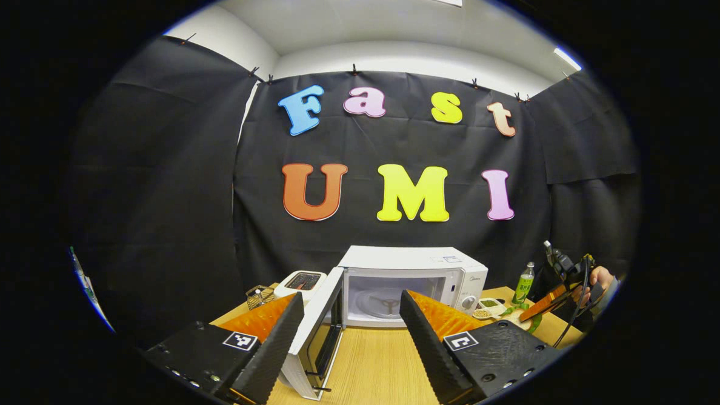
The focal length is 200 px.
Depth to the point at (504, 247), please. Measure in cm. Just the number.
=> 77
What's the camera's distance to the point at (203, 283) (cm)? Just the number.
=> 58
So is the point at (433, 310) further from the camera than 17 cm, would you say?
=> nope
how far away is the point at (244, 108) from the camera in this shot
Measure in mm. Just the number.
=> 800
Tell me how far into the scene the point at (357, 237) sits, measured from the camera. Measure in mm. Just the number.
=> 834
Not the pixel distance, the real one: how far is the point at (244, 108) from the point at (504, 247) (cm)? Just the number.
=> 160
